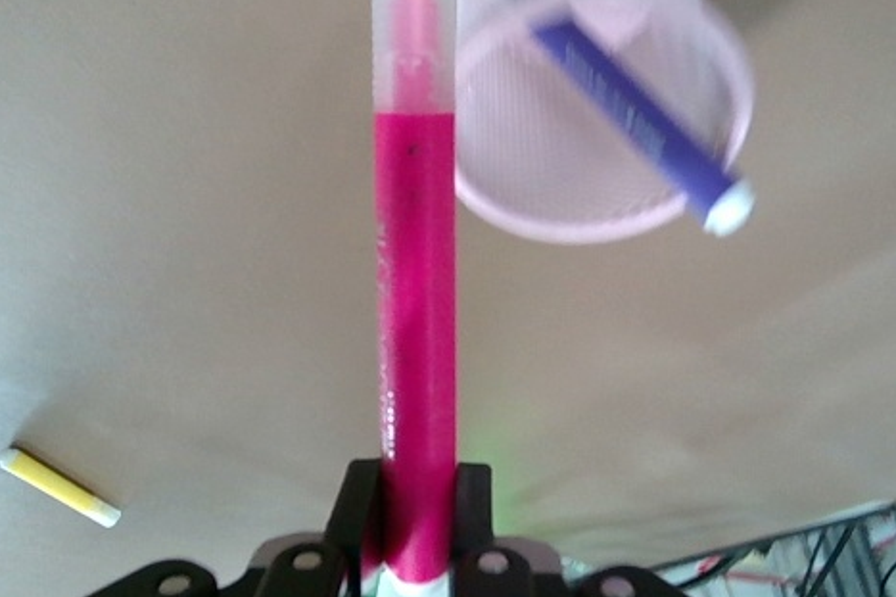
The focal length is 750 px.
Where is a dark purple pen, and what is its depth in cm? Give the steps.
Location: (630, 119)
Opposite edges: (625, 136), (661, 104)
Size in the image = √((661 − 625)² + (136 − 104)²) = 48 px
True size ≈ 1.2 cm
Distance from the camera = focal length × true size ÷ size in the image = 750 × 1.2 ÷ 48 = 18.8 cm
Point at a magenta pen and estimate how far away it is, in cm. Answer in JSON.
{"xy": [415, 290], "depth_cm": 13.5}
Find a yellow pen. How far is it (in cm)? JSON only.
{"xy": [58, 486], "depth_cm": 59.4}
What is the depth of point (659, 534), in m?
0.69
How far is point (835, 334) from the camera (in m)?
0.45
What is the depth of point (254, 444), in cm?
55.9
